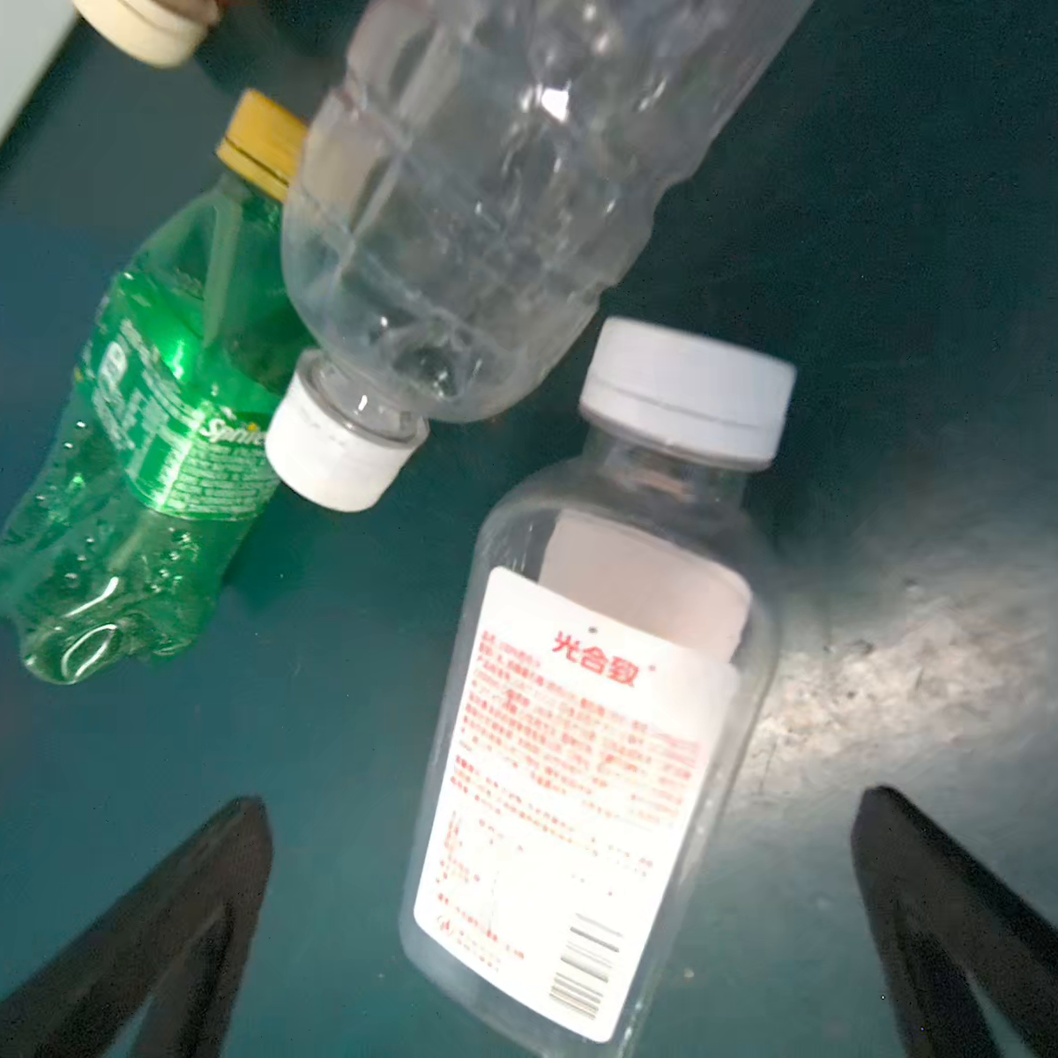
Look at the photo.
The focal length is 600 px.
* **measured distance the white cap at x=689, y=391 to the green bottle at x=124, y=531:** 14.9 cm
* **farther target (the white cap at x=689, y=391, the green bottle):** The green bottle
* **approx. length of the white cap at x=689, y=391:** 3.8 cm
